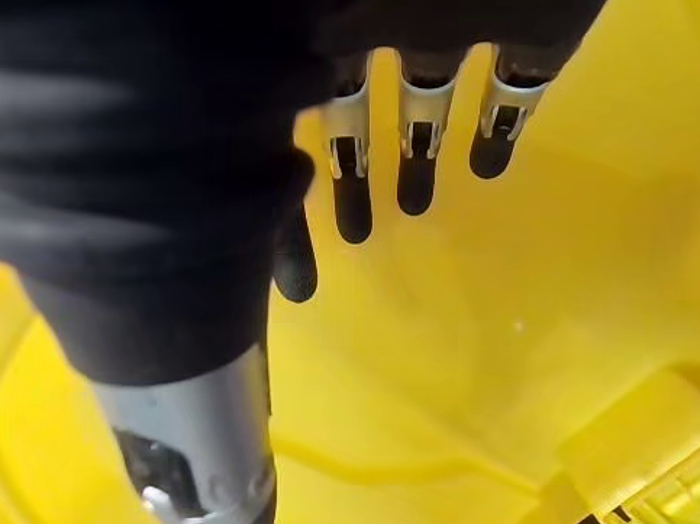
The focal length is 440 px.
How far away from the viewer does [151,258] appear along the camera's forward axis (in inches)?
2.00

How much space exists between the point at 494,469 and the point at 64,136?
10.06 inches

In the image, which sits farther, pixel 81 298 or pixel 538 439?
pixel 538 439

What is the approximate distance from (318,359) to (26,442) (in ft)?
0.362

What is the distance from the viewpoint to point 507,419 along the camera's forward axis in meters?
0.229

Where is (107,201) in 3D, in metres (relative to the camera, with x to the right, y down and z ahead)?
(-0.026, -0.006, 0.048)

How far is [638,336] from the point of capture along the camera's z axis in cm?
22.5

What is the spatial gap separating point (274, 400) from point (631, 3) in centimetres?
22.2

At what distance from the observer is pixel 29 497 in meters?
0.138

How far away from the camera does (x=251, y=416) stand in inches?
2.70

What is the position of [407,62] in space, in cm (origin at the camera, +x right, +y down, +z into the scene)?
(1.4, -4.9, 11.1)

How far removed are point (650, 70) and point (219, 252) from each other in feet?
0.715

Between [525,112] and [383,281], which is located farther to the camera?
[383,281]

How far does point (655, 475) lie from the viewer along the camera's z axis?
0.209 metres

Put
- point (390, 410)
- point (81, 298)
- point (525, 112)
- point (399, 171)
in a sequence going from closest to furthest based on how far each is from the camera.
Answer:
point (81, 298)
point (525, 112)
point (399, 171)
point (390, 410)

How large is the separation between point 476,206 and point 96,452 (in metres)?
0.178

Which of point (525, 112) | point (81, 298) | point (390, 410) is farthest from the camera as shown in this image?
point (390, 410)

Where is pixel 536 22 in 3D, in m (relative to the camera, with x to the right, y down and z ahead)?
(0.026, -0.033, 0.063)

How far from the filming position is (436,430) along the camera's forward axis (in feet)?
0.740

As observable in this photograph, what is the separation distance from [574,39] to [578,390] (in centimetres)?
20.8

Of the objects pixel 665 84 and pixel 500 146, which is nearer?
pixel 500 146

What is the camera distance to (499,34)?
6.5cm

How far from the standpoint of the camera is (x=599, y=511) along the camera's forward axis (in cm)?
21.6
